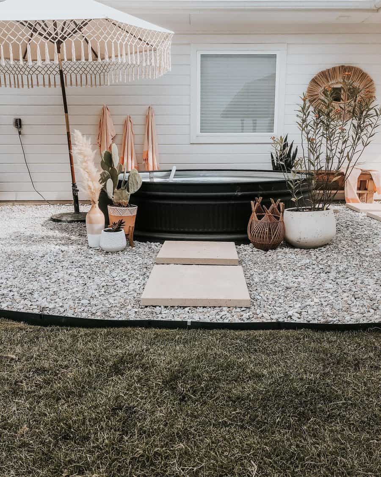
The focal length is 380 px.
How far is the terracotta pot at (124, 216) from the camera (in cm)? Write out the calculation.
Endpoints: (127, 206), (127, 236)
Real size ≈ 27.2 cm
Apparent size = 236 − 206 = 30 px
Distance from the camera = focal length × real size / apparent size = 380 × 27.2 / 30 = 344.5 cm
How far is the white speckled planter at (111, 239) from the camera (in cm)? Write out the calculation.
Endpoints: (99, 240), (126, 241)
Real size ≈ 23.6 cm
Apparent size = √((126 − 99)² + (241 − 240)²) = 27 px
Distance from the camera = focal length × real size / apparent size = 380 × 23.6 / 27 = 332.1 cm
